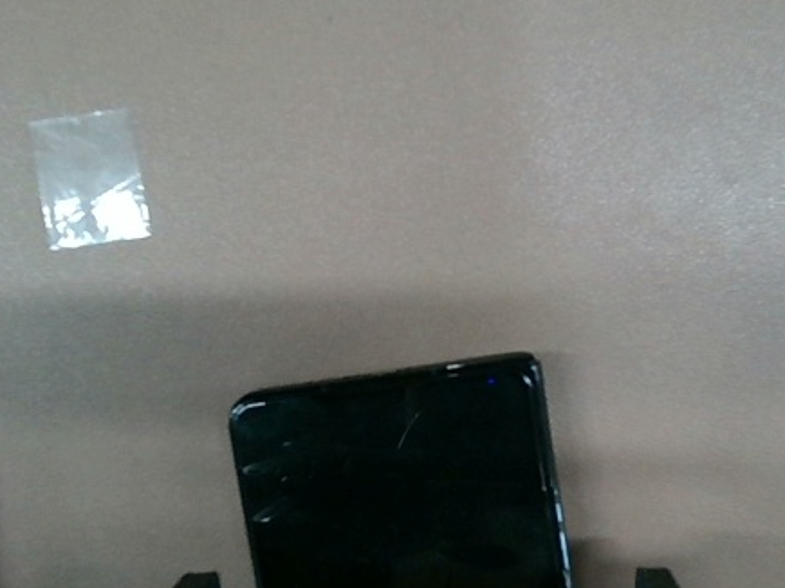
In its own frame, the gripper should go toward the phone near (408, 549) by 0.4 centimeters left and 1.5 centimeters up.
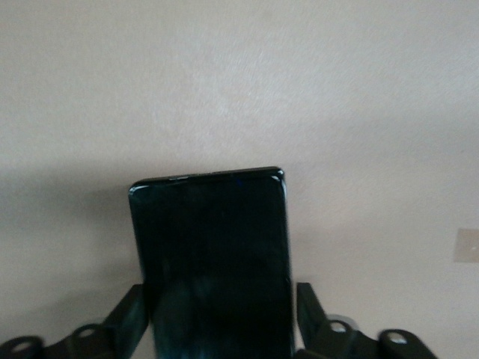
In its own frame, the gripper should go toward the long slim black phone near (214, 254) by 0.3 centimeters left and 3.1 centimeters up.
